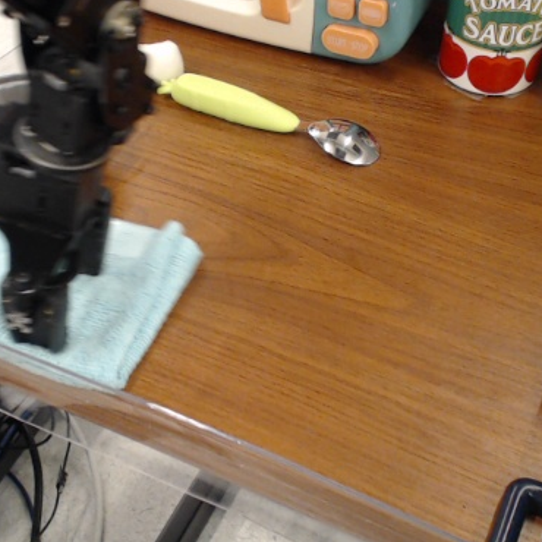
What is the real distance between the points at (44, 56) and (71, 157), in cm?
4.2
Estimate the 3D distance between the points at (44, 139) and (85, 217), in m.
0.050
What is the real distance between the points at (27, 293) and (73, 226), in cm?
3.7
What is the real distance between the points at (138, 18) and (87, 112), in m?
0.044
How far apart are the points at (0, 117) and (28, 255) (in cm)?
6.0
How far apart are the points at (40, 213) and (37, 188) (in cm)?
1.4
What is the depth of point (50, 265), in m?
0.385
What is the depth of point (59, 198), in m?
0.386
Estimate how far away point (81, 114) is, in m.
0.355
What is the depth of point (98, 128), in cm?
37.0
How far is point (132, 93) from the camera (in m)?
0.364
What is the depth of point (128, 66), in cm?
35.1
